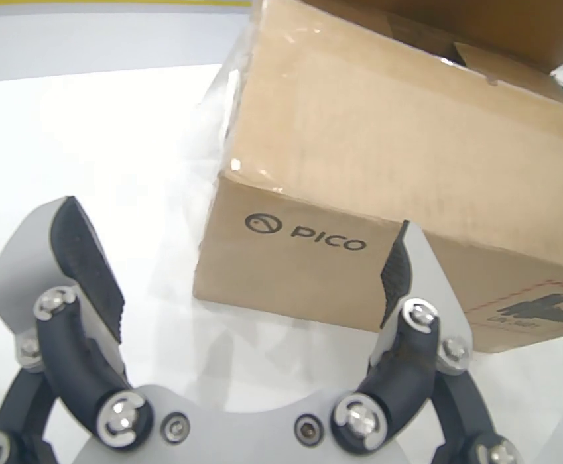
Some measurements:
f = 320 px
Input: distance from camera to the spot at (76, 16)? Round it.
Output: ~153 centimeters.
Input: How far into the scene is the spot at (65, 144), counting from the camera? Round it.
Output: ~31 centimeters.
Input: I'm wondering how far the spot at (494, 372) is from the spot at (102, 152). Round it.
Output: ~45 centimeters.
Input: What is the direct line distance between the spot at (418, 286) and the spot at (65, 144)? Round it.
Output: ~36 centimeters.
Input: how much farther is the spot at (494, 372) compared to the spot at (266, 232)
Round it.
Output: ~15 centimeters.
